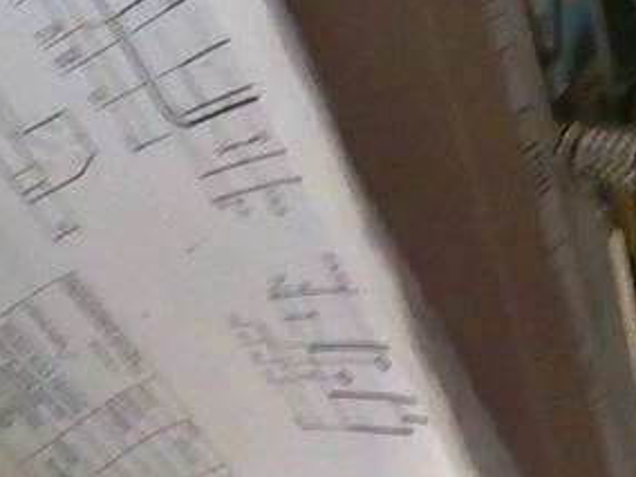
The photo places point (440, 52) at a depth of 10.7 centimetres.
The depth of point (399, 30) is 11.0 centimetres.
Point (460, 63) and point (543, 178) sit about 1.7 centimetres from each other.
